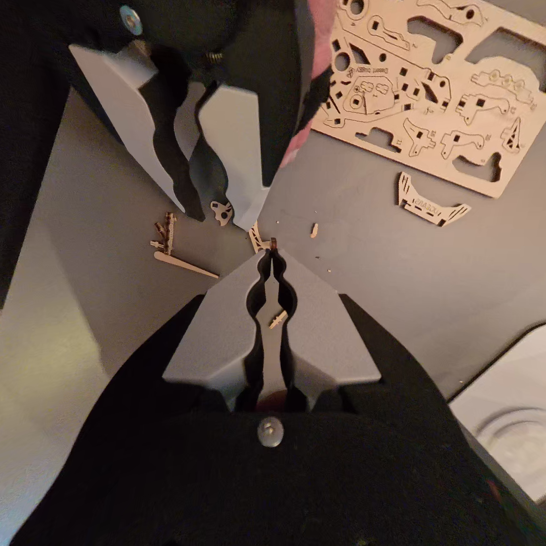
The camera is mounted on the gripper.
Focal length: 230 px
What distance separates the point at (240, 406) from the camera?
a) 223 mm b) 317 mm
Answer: a
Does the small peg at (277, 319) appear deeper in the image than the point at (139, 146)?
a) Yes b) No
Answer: a
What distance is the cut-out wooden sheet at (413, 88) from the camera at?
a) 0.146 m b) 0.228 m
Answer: a
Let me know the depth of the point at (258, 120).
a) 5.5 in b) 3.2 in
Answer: b
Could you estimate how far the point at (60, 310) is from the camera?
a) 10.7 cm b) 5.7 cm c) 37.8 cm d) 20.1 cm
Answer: d
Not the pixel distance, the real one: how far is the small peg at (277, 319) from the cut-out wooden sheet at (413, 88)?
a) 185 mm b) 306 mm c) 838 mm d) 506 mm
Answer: a
